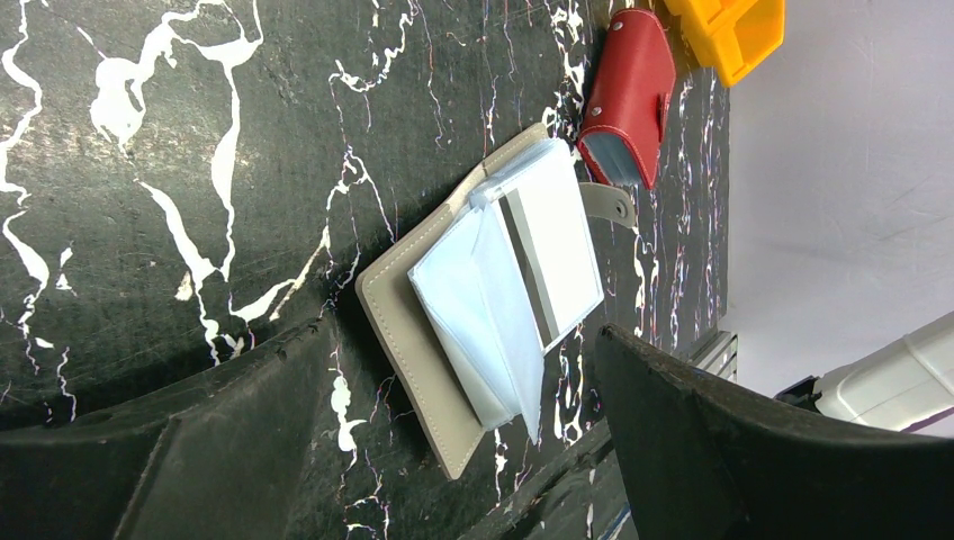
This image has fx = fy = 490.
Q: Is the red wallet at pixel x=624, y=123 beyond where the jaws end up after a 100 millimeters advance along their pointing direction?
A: Yep.
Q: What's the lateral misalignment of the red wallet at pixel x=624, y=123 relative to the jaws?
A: Right 98 millimeters.
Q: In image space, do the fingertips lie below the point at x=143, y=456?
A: Nope.
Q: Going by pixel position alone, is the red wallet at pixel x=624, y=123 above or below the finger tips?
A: Above.
